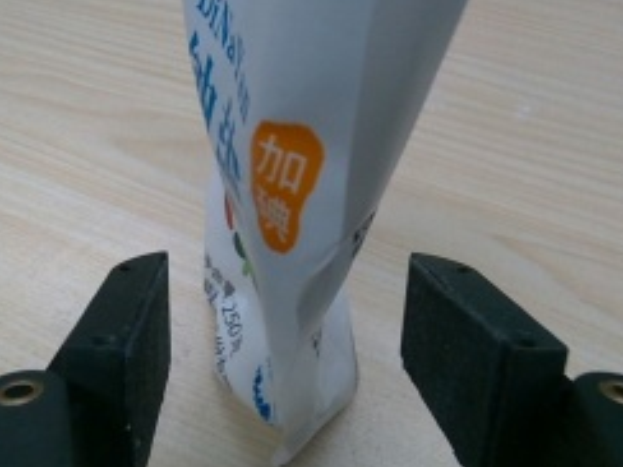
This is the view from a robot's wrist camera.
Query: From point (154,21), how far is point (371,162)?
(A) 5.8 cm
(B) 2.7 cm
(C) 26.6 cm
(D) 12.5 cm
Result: C
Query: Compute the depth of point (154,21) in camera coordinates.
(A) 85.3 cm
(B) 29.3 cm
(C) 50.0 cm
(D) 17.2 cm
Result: B
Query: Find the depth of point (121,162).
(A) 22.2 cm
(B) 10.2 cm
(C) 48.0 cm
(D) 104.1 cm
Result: A
